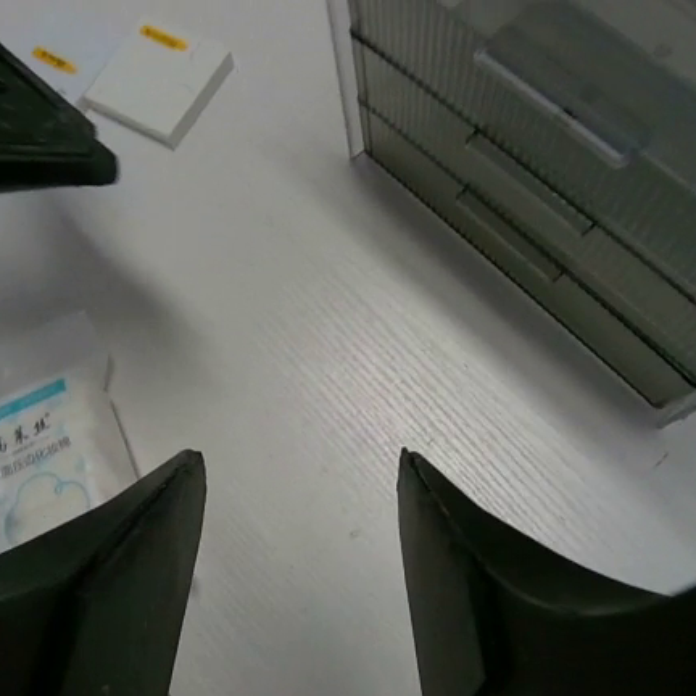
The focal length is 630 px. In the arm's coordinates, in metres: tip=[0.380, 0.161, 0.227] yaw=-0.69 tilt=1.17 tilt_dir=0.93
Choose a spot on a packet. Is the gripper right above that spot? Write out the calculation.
Packet: pixel (24, 414)
Going straight down, the gripper lands at: (353, 533)
Offset right in the picture ≈ -0.184 m
Offset up in the picture ≈ 0.061 m
Picture right, in the arm's axes = (cos(yaw), sin(yaw)) = (cos(-0.69), sin(-0.69)) = (0.771, -0.637)
Picture up, in the arm's axes = (-sin(yaw), cos(yaw)) = (0.637, 0.771)
Move = offset right × picture right + offset up × picture up = -0.184 × (0.771, -0.637) + 0.061 × (0.637, 0.771) = (-0.103, 0.164) m
Goal = tip + move = (0.380, 0.161) + (-0.103, 0.164) = (0.277, 0.325) m
Distance to move = √((-0.103)² + 0.164²) = 0.194 m
Lined up (within 0.02 m)? 0.194 ≥ 0.02, so no
